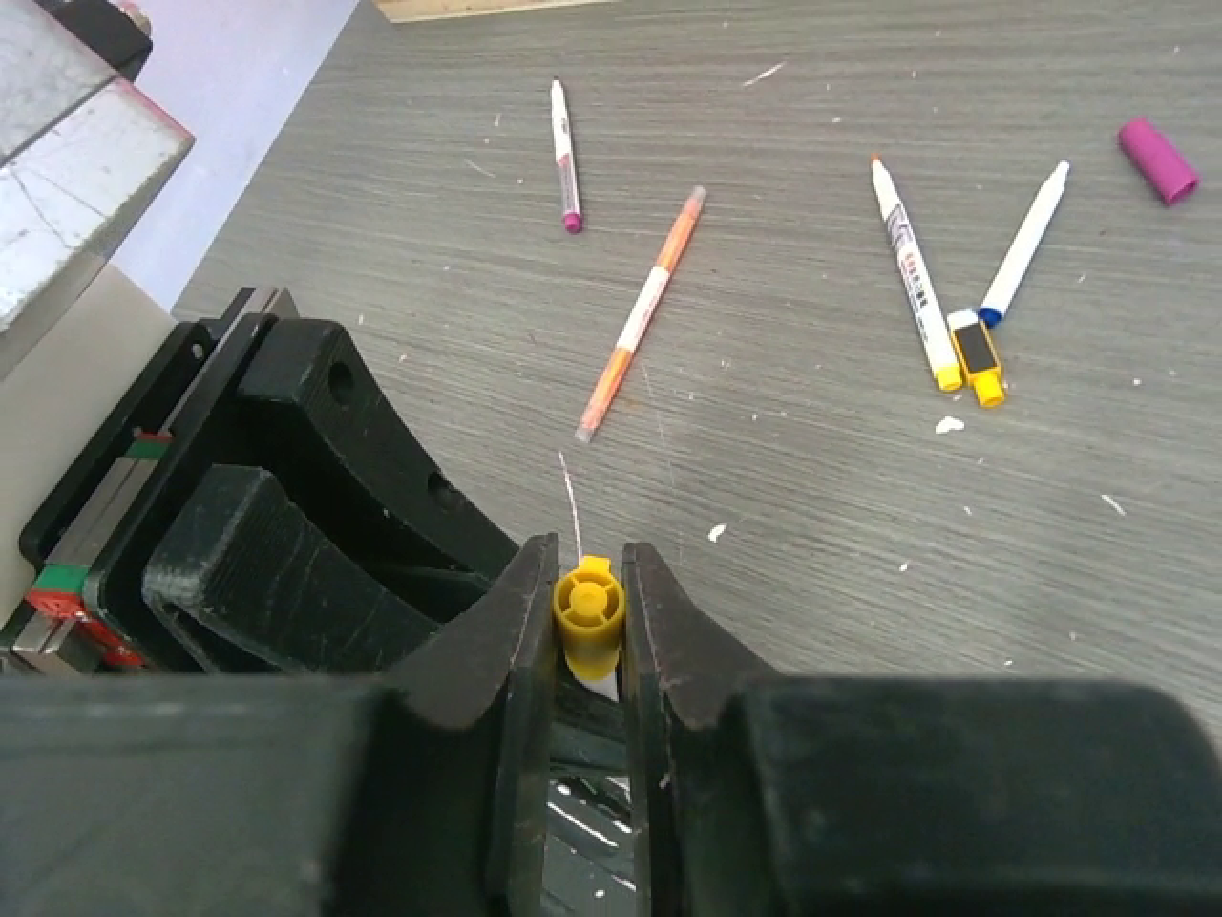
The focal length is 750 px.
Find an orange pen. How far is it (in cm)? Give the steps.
Pixel: (655, 285)
Opposite edges: (582, 439), (701, 187)
Span in the image = √((701 − 582)² + (439 − 187)²) = 279 px
True span ≈ 15.3 cm
Distance from the camera = focal length × true span / span in the image = 750 × 15.3 / 279 = 41.1 cm
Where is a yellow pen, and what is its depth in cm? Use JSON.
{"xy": [969, 335], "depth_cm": 30.7}
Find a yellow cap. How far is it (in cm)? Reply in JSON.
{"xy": [587, 600], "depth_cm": 12.2}
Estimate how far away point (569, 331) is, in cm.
41.4
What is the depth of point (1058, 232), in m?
0.318
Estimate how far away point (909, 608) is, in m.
0.289
